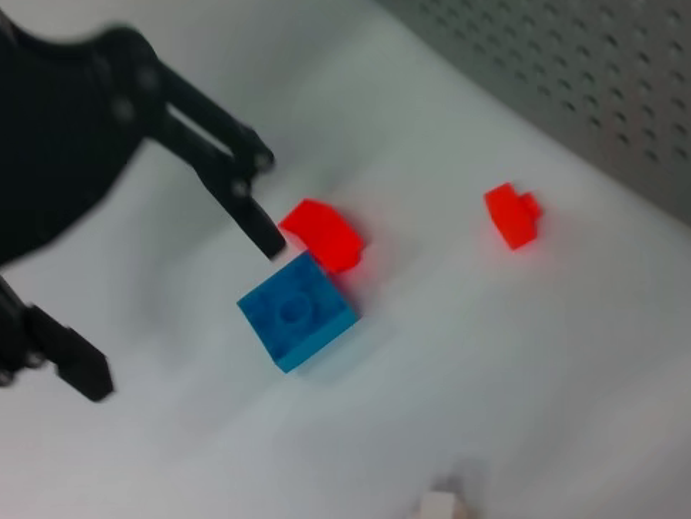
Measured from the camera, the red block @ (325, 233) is 307mm away.
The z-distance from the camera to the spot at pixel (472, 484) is 263mm.
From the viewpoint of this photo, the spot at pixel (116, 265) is 355mm away.
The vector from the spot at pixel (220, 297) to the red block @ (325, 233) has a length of 52mm.
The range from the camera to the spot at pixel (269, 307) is 306mm.
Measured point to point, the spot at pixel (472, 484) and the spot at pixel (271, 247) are 103mm apart.
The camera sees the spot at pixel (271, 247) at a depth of 301mm.
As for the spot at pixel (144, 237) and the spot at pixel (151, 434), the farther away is the spot at pixel (144, 237).
